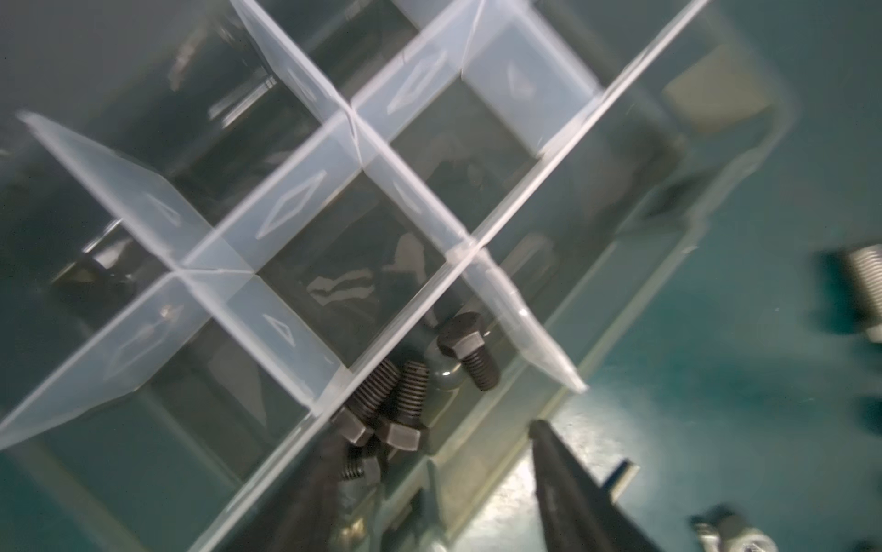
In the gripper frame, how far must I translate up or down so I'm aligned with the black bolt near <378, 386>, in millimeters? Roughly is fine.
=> down 21 millimetres
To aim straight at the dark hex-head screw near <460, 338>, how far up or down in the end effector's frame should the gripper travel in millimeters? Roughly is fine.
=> up 1 millimetre
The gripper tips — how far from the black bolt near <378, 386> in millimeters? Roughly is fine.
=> about 54 millimetres
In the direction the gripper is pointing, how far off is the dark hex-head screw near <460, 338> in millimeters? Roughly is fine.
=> about 47 millimetres
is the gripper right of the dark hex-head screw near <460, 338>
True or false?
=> false
